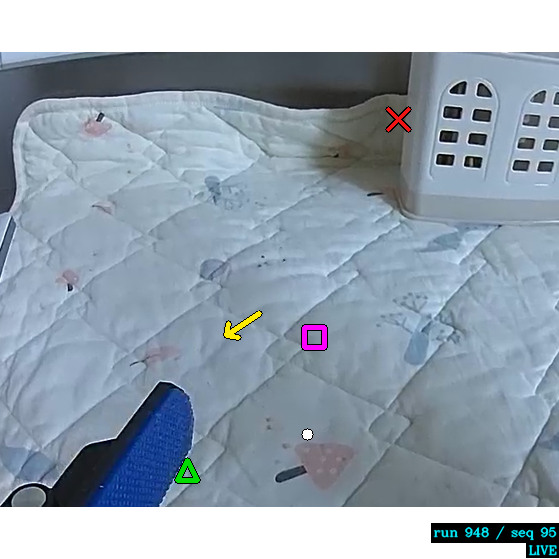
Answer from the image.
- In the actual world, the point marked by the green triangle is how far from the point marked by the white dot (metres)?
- 0.062 meters
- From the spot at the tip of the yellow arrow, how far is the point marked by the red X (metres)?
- 0.272 meters
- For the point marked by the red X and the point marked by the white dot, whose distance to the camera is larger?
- The point marked by the red X
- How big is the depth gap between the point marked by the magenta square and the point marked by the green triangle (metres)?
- 0.069 meters
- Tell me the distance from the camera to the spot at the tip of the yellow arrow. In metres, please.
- 0.308 meters
